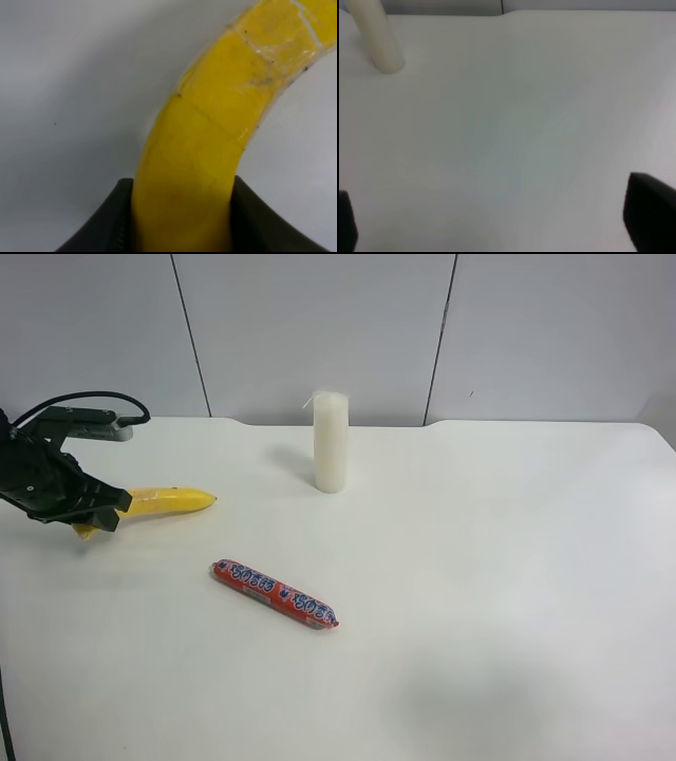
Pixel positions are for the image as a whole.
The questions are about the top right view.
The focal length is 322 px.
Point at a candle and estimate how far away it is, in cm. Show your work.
Pixel: (375, 36)
Opposite edges: (364, 38), (389, 27)
Apparent size = √((389 − 364)² + (38 − 27)²) = 27 px
Actual size ≈ 3.6 cm
Depth = focal length × actual size / apparent size = 322 × 3.6 / 27 = 42.9 cm
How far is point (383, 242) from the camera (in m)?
0.314
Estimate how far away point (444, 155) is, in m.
0.376
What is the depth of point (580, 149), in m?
0.376
